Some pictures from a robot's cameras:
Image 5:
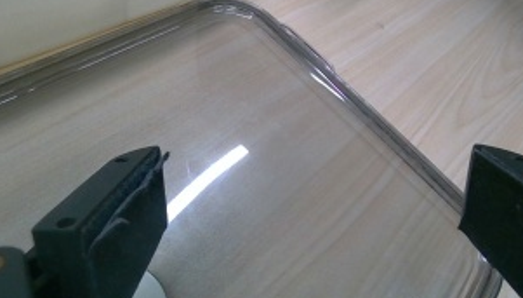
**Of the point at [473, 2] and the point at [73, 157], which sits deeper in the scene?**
the point at [473, 2]

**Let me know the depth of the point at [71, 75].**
166 mm

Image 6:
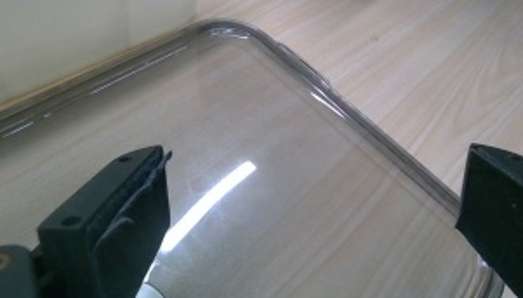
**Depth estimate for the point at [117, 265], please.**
73 mm

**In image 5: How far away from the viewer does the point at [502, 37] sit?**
280 mm

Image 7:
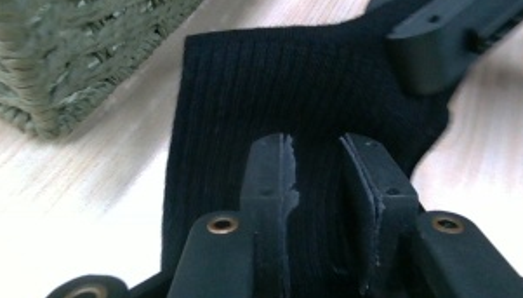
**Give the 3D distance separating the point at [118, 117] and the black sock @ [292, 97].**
73 mm

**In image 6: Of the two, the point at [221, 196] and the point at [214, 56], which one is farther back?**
the point at [214, 56]

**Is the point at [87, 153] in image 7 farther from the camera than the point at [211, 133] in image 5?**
nope

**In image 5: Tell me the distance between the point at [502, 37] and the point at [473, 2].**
38 mm

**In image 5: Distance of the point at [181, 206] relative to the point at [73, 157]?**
45 mm

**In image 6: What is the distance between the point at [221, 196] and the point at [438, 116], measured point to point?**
144 mm

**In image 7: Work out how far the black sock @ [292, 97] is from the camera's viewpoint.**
93 mm

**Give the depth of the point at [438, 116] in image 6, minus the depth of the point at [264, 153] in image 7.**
139 mm

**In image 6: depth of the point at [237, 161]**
178 mm

